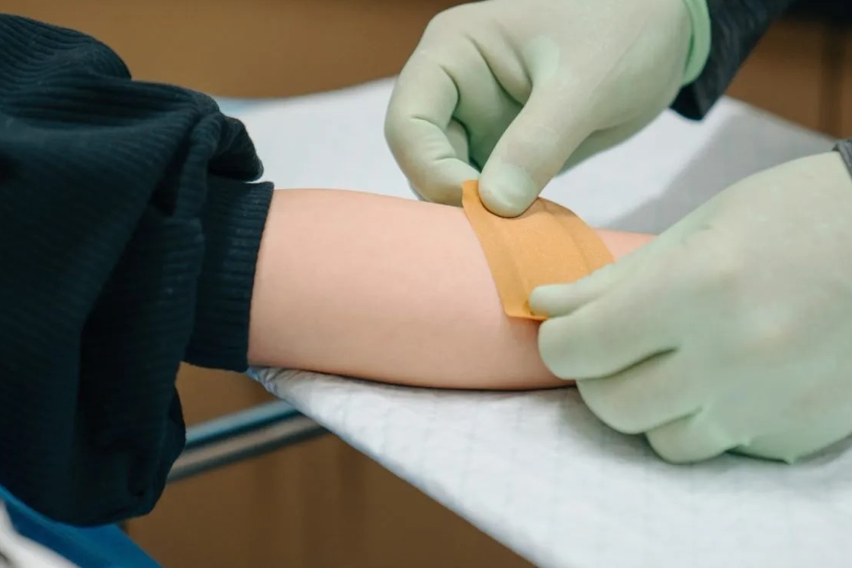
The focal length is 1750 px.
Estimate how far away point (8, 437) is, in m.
0.530
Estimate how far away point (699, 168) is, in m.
0.771
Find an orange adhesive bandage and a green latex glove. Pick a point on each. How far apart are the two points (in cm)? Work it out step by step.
Orange adhesive bandage: pixel (532, 249), depth ~ 60.4 cm
Green latex glove: pixel (741, 321), depth ~ 54.5 cm
Gap in the image plane ~ 6.9 cm
Depth gap = 60.4 - 54.5 = 5.9 cm
Straight-line distance = sqrt(gap in the image plane**2 + depth gap**2) = sqrt(6.9**2 + 5.9**2) = 9.1 cm
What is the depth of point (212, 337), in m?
0.580
